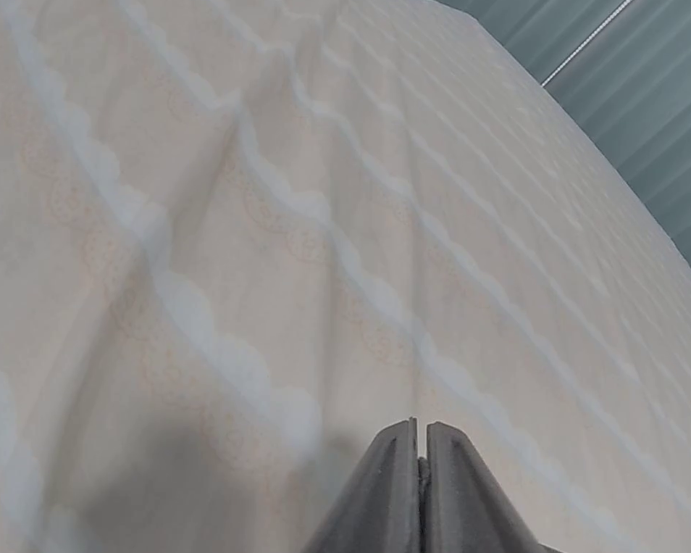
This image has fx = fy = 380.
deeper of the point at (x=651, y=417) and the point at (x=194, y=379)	point at (x=651, y=417)
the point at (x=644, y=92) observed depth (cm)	94.6
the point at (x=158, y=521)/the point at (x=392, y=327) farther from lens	point at (x=392, y=327)
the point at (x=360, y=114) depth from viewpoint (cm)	26.0
